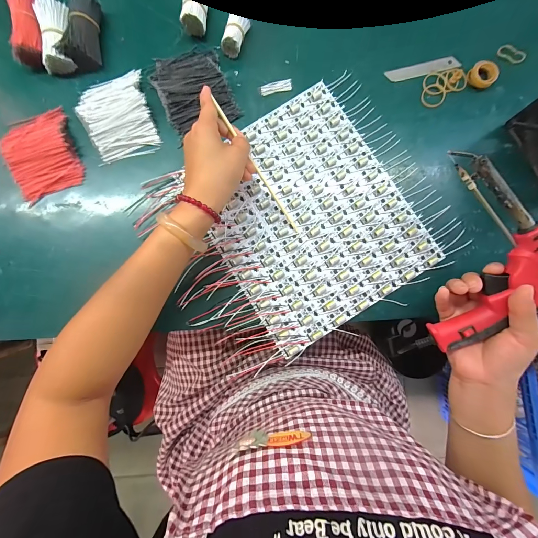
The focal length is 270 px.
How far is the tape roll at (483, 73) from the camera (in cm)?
36.4
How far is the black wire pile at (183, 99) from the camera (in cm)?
37.6
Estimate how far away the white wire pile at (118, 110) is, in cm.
36.9
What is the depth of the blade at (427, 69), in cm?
37.3
